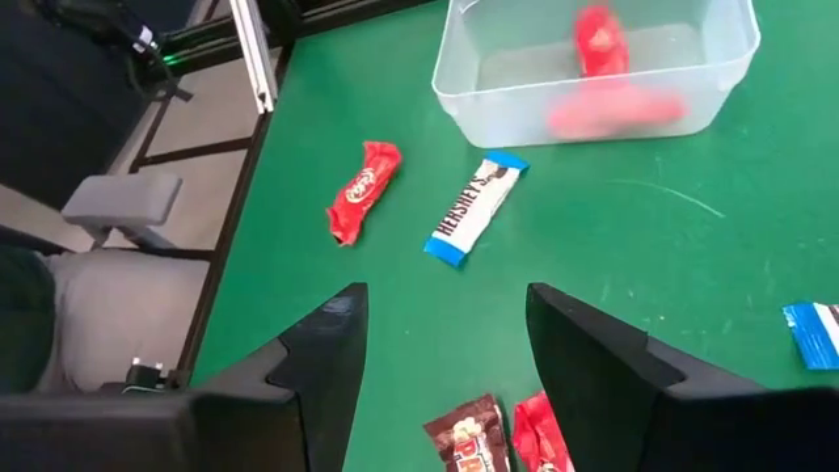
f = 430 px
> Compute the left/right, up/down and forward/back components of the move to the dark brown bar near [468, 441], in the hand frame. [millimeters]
16 right, 126 down, 77 forward
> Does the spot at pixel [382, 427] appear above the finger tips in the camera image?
no
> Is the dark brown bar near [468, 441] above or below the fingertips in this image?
below
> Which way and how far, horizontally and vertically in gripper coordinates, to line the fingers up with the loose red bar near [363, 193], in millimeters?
53 left, 31 down
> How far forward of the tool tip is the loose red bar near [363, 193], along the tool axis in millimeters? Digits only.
228
